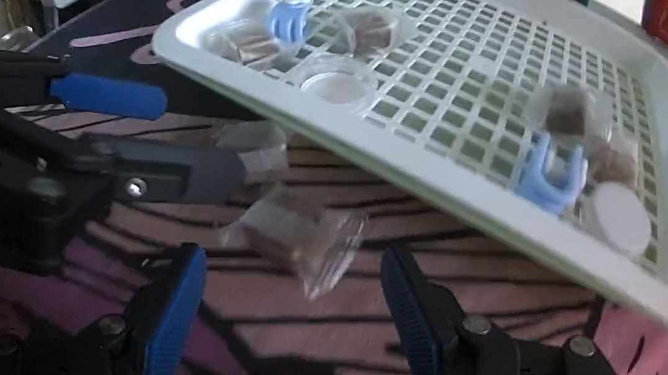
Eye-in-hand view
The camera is 0.133 m above the table.
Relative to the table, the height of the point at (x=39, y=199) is 0.077 m.
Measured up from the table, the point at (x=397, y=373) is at 0.000 m.
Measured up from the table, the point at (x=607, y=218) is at 0.024 m.
